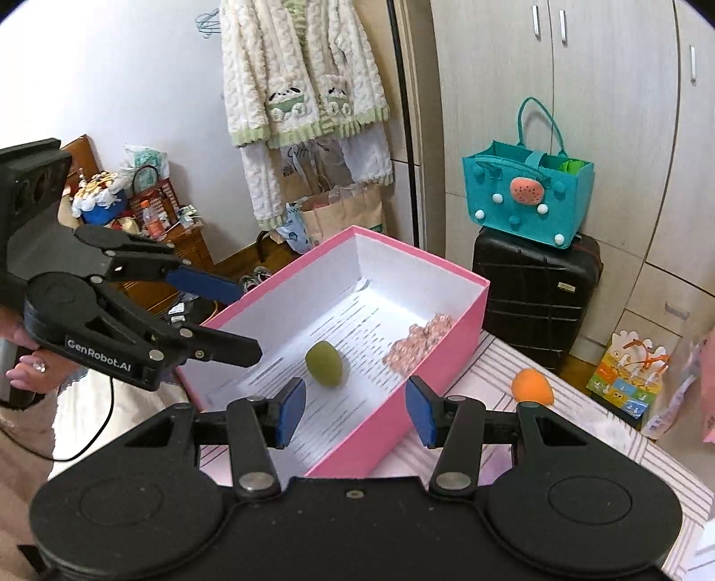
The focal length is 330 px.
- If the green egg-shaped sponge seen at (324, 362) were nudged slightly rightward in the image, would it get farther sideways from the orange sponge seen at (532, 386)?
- no
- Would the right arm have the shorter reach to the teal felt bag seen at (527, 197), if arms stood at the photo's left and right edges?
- yes
